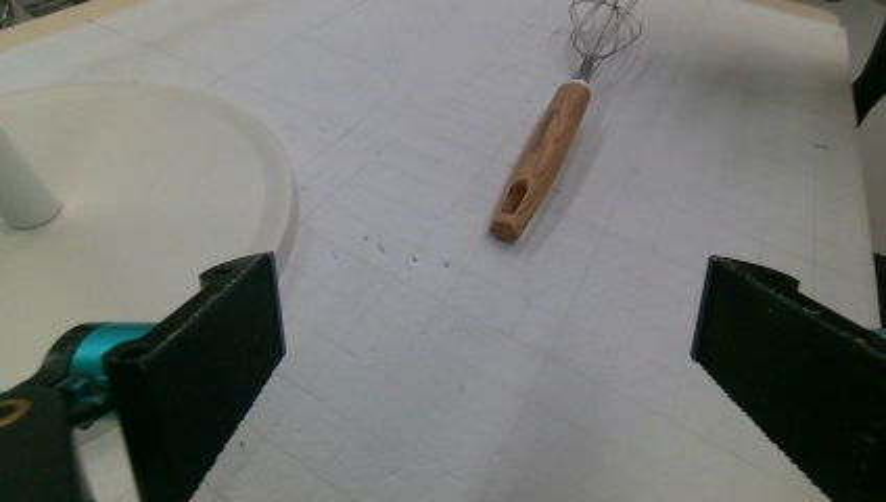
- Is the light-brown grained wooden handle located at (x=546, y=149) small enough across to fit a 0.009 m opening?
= No.
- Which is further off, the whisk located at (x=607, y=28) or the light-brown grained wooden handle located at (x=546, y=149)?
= whisk
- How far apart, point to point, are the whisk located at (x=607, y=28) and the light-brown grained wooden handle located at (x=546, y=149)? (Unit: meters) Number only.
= 0.232
